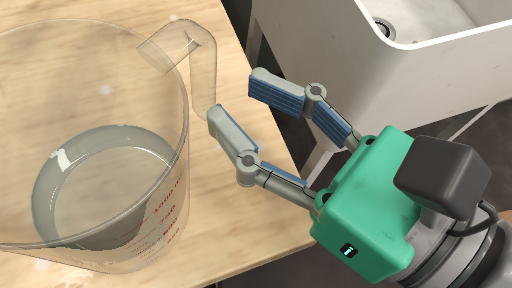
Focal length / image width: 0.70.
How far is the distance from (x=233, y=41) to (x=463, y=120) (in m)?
0.841

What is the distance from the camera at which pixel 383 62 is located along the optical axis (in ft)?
1.511

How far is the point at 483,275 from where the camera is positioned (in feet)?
0.579

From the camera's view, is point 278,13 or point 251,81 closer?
point 251,81

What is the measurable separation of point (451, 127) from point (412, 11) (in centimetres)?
35.0

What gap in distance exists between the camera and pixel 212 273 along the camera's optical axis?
277 mm

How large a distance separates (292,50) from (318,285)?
75.0 cm

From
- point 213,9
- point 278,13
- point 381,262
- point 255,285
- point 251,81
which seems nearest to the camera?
point 381,262

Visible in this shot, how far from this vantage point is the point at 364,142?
0.226 metres

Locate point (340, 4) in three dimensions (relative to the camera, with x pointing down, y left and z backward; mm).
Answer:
(-190, -115, -496)

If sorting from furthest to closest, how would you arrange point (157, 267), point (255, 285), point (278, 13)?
point (255, 285)
point (278, 13)
point (157, 267)

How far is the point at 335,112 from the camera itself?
238 mm

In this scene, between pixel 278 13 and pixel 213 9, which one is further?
pixel 278 13

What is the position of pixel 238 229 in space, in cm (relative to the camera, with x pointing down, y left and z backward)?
(6.9, 1.4, -29.5)

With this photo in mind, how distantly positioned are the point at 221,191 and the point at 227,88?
0.107 metres

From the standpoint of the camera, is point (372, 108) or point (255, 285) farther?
point (255, 285)

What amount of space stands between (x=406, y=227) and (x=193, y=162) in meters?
0.188

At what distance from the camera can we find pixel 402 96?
0.571 m

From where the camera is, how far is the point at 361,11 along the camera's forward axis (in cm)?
45.4

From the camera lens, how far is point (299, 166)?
1.300m

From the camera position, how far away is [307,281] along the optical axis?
1.124 metres

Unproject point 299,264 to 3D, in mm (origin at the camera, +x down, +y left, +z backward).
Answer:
(380, -137, -1145)

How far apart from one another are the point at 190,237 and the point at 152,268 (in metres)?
0.036
